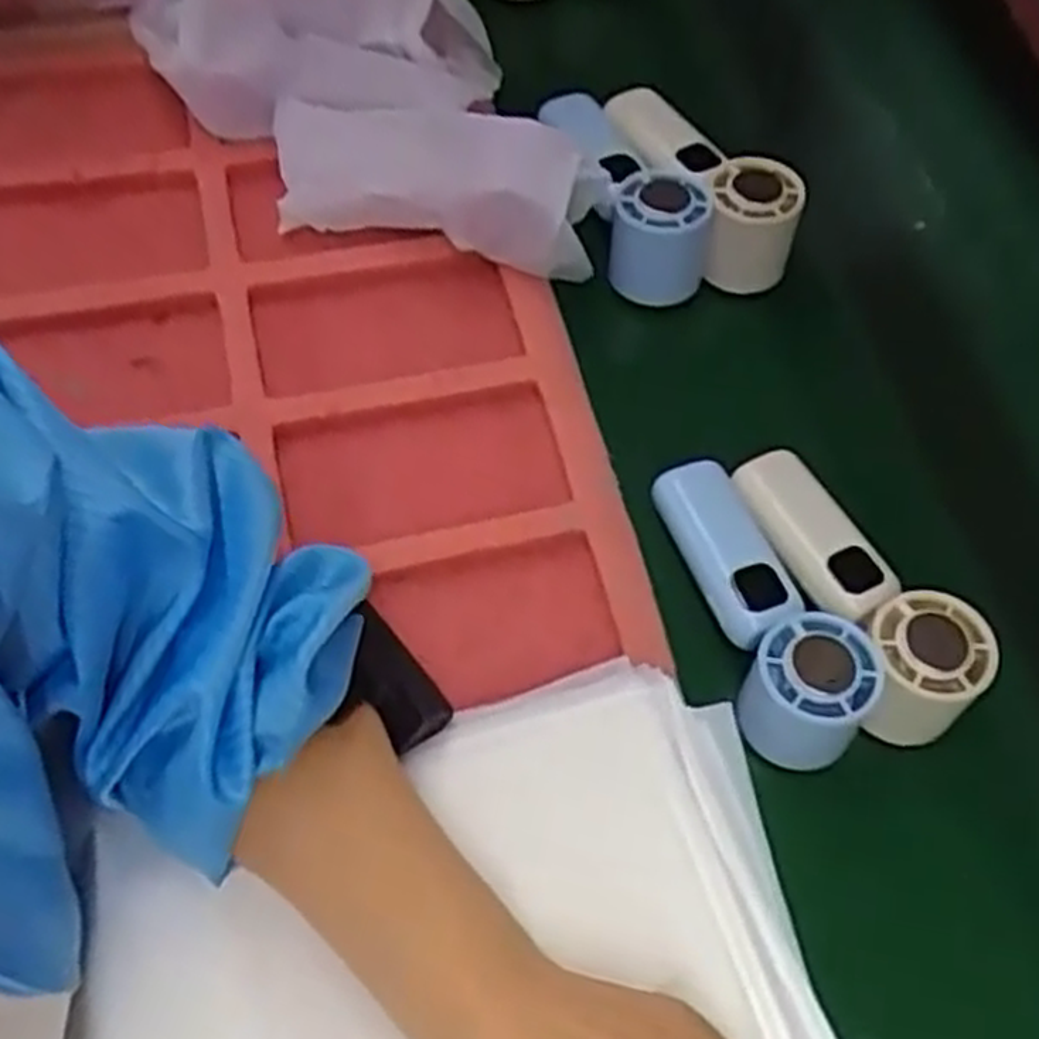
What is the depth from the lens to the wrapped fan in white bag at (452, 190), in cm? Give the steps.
Edge pixels: (279, 164), (571, 202)
Physical size across the view ≈ 16.1 cm
Apparent size = √((571 - 279)² + (202 - 164)²) = 294 px
Focal length ≈ 1040 px
Depth = focal length · physical size / apparent size = 1040 · 16.1 / 294 = 57.0 cm
